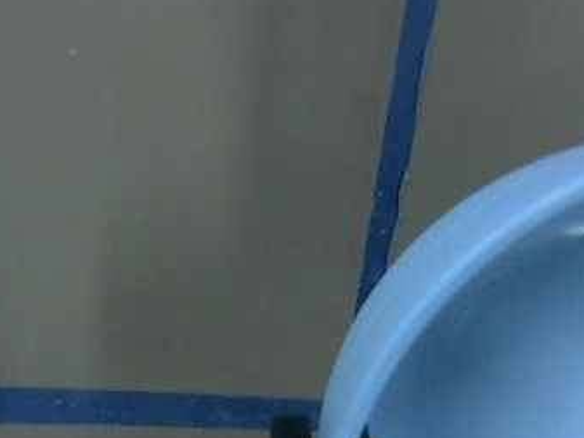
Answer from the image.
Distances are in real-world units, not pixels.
The Euclidean distance from point (539, 75) to point (553, 255) measures 9cm.
The Euclidean distance from point (137, 177) to point (163, 78) measures 3cm.
The Euclidean distance from point (491, 14) to point (411, 350) measures 12cm.
The z-distance from the camera to point (163, 78) is 22cm.
In this image, the depth of point (539, 75) is roughly 26cm.
